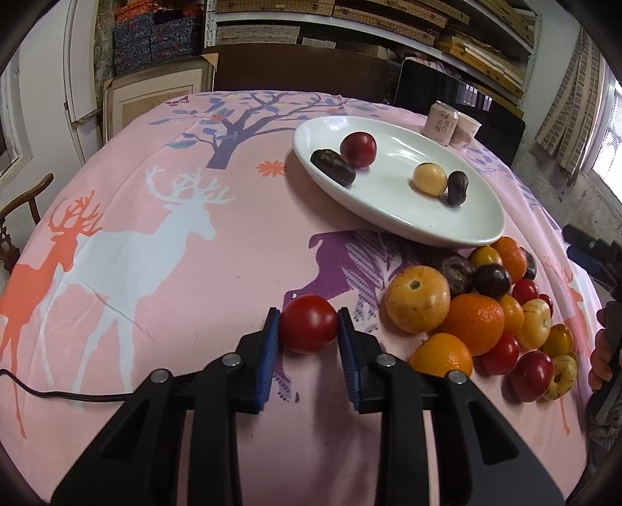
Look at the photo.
- Need to know the nearer one: point (107, 205) or point (407, 384).
- Point (407, 384)
- From the camera, how far is point (353, 52) in centimeters? Round it. Don't use digits.
- Eighty centimetres
- Could you check if point (262, 384) is closer to the camera than 5 centimetres?
- No
- When you look at this picture and think about how far things are from the camera, which would you say is nearer, point (193, 222) or point (374, 380)?
- Point (374, 380)
- Distance of point (208, 224) from the lens in centimeters? Round it. Don't use digits.
- Eighteen centimetres
- Estimate, in the real 3D scene, the distance from point (107, 205) to point (208, 224). [centimeters] Round it. Don't use digits.
- Twelve centimetres
